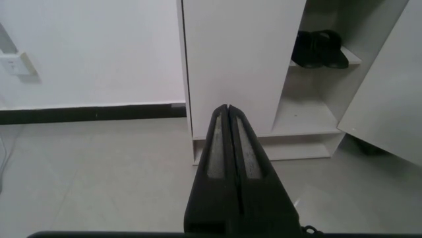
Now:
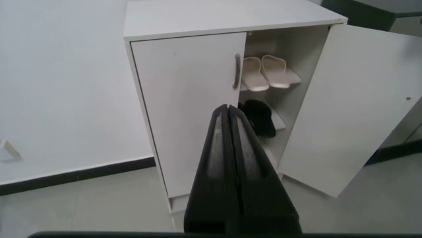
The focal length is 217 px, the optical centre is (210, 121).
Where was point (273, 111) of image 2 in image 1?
[343, 46]
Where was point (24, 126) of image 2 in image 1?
[42, 34]
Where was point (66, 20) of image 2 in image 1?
out of view
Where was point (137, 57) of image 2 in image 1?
out of view
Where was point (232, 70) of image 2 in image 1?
out of view
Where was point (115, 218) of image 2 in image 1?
[129, 162]
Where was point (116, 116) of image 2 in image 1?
[143, 35]
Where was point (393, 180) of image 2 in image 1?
out of view
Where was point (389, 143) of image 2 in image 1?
out of view
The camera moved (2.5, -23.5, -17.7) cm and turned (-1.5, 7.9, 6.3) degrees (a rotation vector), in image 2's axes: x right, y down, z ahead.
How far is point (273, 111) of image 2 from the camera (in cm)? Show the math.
In image 1: (343, 46)
Lens distortion: small
Corrected for the turn = (343, 46) rotated by (1.5, -7.9, -6.3) degrees = (297, 33)
Shift in y = 33 - 111 = -78 px
Pixels from centre = 33 - 121 = -88 px
Depth = (focal length · move down - pixels from centre · move ahead) / shift = (217 · (-23.5) - (-88) · (-17.7)) / (-78) = (-5099.5 - 1557.6) / (-78) = -6657.1 / (-78) = 85.3 cm
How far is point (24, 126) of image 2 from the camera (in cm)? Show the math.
In image 1: (42, 34)
Lens distortion: small
Corrected for the turn = (42, 34) rotated by (1.5, -7.9, -6.3) degrees = (-25, 39)
Shift in y = 39 - 126 = -87 px
Pixels from centre = 39 - 121 = -82 px
Depth = (focal length · move down - pixels from centre · move ahead) / shift = (217 · (-23.5) - (-82) · (-17.7)) / (-87) = (-5099.5 - 1451.4) / (-87) = -6550.9 / (-87) = 75.3 cm
